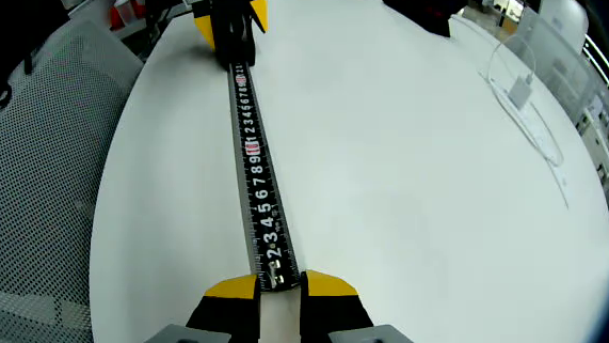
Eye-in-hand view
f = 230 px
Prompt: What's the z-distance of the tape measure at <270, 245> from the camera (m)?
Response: 0.127 meters

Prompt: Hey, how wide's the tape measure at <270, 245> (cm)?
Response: 2.5 centimeters

